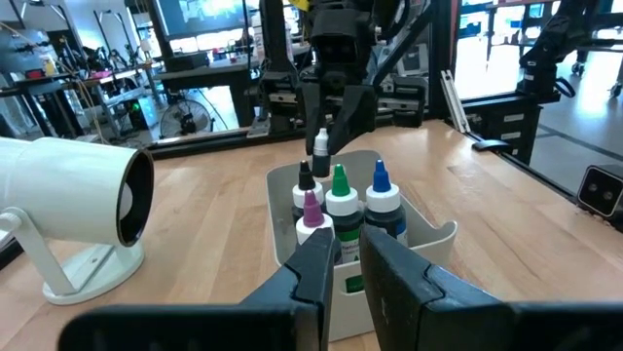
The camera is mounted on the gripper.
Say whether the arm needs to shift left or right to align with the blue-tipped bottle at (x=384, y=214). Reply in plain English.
It's right for the blue-tipped bottle at (x=384, y=214).
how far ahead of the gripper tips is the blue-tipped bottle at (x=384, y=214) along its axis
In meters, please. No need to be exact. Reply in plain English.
I'd say 0.14 m.
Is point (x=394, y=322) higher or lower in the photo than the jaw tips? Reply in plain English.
In the photo, point (x=394, y=322) appears lower than the jaw tips.
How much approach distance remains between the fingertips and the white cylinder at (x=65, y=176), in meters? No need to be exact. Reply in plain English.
The white cylinder at (x=65, y=176) is 0.18 m ahead.
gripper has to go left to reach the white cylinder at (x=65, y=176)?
Yes
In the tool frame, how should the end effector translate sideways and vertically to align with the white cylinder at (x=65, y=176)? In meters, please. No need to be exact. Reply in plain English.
The alignment correction needed for the white cylinder at (x=65, y=176) in the gripper's frame is 0.24 m to the left and 0.04 m down.
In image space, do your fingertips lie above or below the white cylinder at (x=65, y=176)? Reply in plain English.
The fingertips appear below the white cylinder at (x=65, y=176) in the image.
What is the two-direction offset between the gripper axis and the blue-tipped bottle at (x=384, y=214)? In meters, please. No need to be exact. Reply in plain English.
The gripper should go 0.05 m to the right and 0.06 m down.
